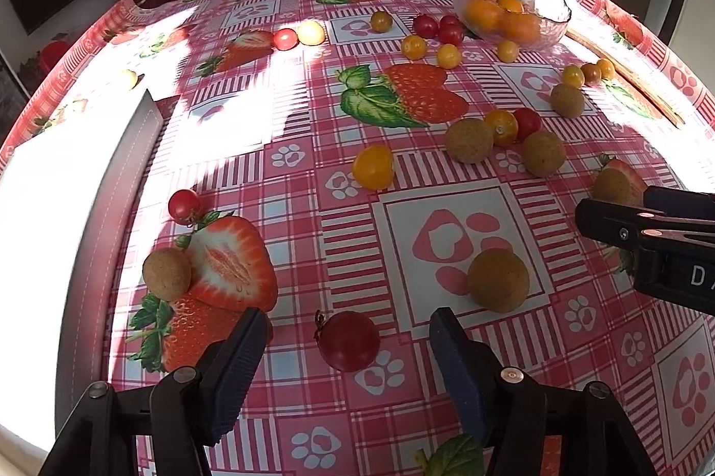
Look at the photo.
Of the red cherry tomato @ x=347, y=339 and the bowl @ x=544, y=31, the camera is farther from the bowl.
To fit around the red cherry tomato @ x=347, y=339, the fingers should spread 0.9 inches.
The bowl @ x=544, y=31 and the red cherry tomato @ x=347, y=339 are 11.0 inches apart.
